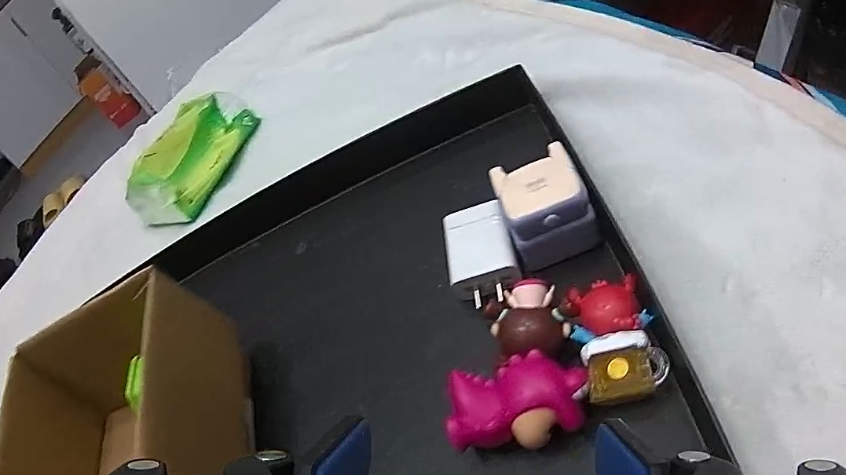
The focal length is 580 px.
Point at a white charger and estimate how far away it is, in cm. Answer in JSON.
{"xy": [477, 246], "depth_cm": 31.5}
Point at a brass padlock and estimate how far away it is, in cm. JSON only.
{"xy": [623, 375], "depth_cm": 24.9}
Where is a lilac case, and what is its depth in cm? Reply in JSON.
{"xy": [544, 210], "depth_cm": 28.3}
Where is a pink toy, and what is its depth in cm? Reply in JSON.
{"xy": [513, 399], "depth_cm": 25.2}
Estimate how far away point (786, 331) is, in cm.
24.5
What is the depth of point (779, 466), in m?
0.218
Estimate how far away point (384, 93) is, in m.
0.474
